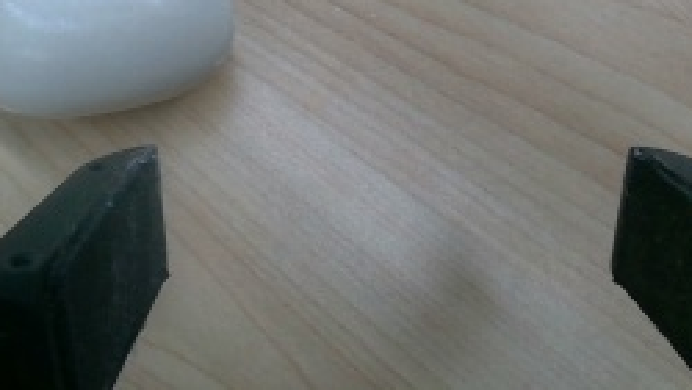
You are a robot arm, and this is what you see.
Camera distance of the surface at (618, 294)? 13.5 centimetres
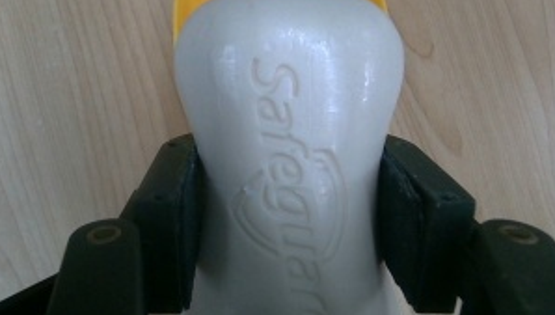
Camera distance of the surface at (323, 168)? 7.0 centimetres
